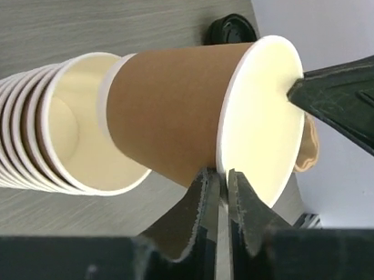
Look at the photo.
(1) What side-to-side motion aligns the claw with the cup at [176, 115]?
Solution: 2.0 cm to the left
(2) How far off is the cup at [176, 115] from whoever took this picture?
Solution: 15.4 cm
